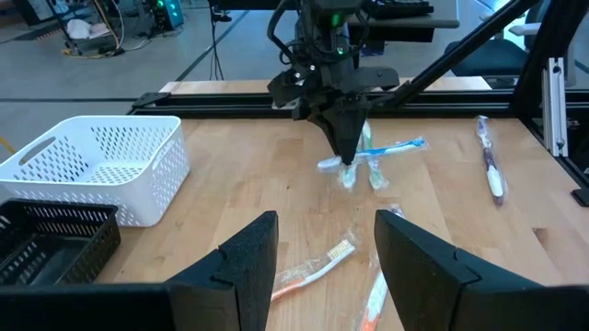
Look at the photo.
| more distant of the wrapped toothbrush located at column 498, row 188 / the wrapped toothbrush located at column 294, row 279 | the wrapped toothbrush located at column 498, row 188 |
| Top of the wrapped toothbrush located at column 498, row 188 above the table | 1.5 cm |
